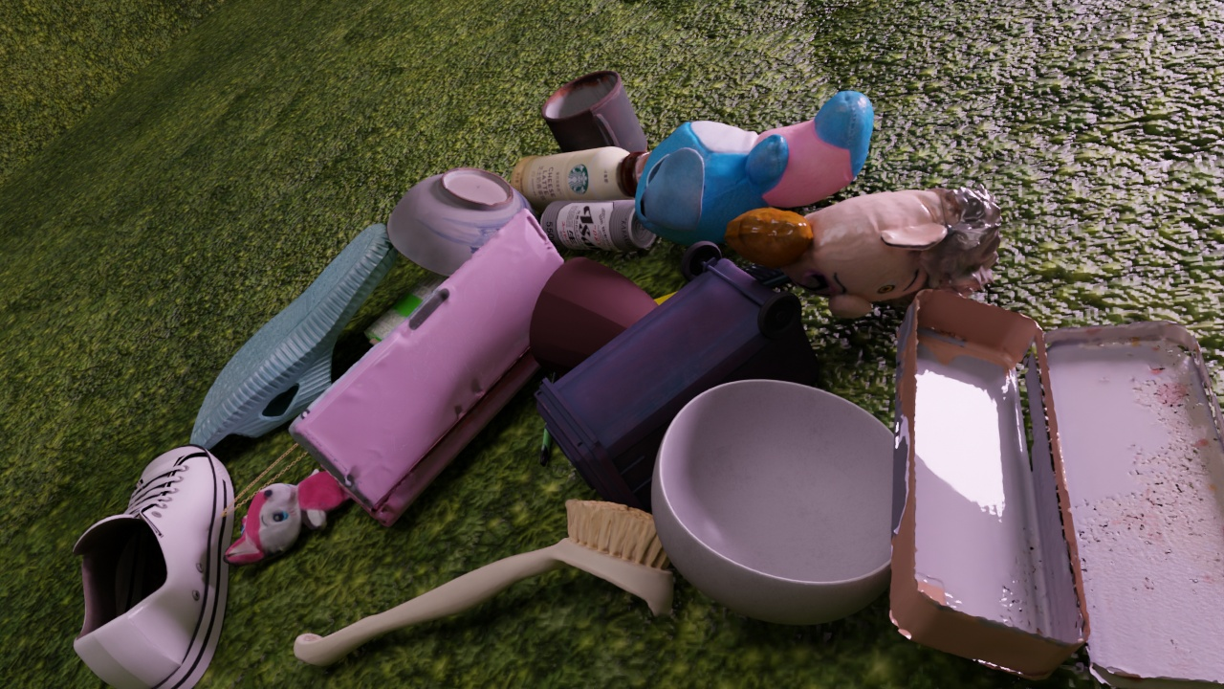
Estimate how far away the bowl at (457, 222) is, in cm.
79.6
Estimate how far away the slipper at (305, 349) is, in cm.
82.0
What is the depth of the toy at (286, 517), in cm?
67.5
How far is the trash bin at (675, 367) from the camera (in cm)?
55.1
